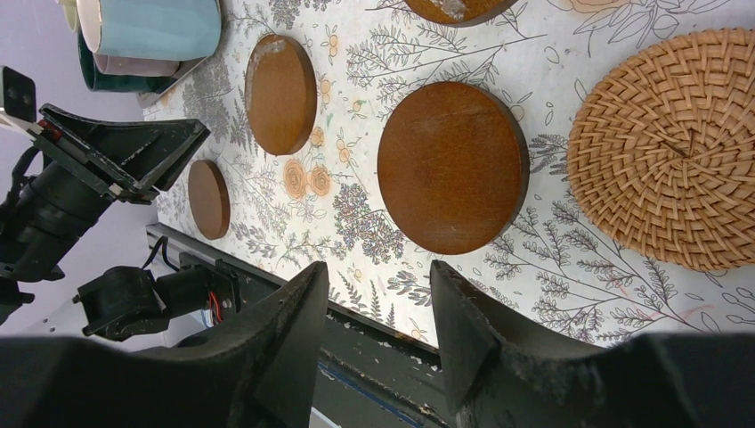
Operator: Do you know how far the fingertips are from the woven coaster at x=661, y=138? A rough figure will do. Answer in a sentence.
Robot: The straight-line distance between the gripper tips and the woven coaster at x=661, y=138 is 136 millimeters.
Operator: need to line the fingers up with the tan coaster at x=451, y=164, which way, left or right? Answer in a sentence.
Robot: Compared with the jaws, the tan coaster at x=451, y=164 is off to the right.
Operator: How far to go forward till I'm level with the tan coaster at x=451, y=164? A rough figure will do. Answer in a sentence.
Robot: The remaining forward travel before the fingers are even with the tan coaster at x=451, y=164 is 96 millimeters.
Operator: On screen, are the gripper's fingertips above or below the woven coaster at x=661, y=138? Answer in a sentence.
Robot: The gripper's fingertips appear below the woven coaster at x=661, y=138 in the frame.
